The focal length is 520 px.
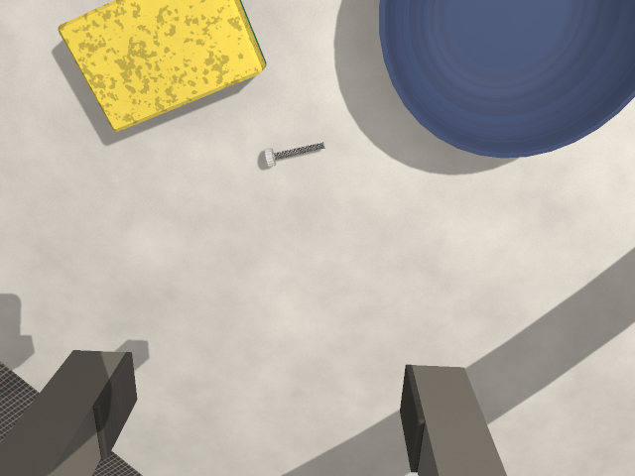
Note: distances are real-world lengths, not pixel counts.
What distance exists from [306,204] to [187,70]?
118 millimetres

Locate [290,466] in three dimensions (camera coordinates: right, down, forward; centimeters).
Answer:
(-2.5, 20.6, 46.5)

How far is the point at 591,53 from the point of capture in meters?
0.305

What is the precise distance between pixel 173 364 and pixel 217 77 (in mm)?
237

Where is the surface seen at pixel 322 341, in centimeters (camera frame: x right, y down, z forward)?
(0.4, 8.2, 40.8)

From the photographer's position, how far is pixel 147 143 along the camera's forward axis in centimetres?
34.2

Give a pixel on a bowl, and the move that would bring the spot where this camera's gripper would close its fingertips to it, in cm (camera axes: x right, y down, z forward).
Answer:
[510,68], offset (12.9, -13.6, 20.1)

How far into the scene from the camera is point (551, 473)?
18.40 inches

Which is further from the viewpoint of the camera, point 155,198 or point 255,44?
point 155,198

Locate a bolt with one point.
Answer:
[289, 153]

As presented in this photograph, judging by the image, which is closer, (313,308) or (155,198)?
(155,198)

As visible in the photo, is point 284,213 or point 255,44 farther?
point 284,213

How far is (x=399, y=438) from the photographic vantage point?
0.451m

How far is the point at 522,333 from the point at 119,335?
0.315m

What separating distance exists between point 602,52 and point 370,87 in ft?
0.445

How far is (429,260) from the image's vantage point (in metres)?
0.377

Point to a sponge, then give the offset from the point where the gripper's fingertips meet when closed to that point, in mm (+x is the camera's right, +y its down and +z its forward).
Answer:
(161, 54), offset (-77, -135, 173)

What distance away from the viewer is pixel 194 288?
388 millimetres

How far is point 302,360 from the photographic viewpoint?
1.364ft

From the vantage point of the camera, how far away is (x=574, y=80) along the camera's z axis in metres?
0.310
